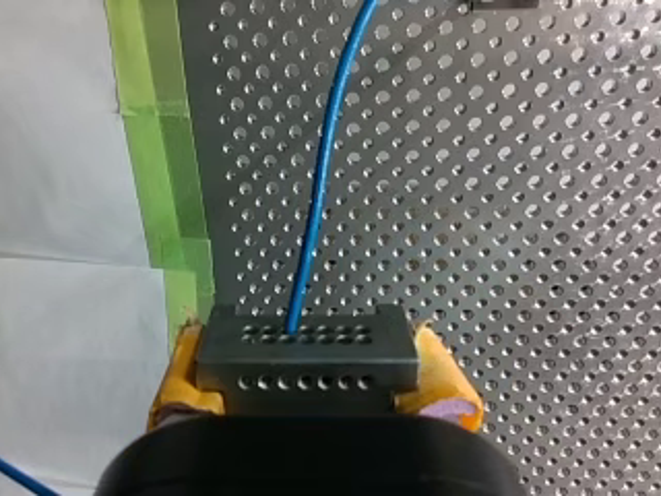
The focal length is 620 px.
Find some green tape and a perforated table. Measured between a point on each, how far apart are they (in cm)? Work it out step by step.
Green tape: pixel (166, 156), depth ~ 45.2 cm
Perforated table: pixel (579, 207), depth ~ 42.1 cm
Gap across the image ~ 28.8 cm
Depth gap = 45.2 - 42.1 = 3.1 cm
Straight-line distance = sqrt(gap across the image**2 + depth gap**2) = sqrt(28.8**2 + 3.1**2) = 29.0 cm
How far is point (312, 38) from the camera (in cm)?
40.5
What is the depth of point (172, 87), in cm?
43.2
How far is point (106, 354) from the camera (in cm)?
53.8
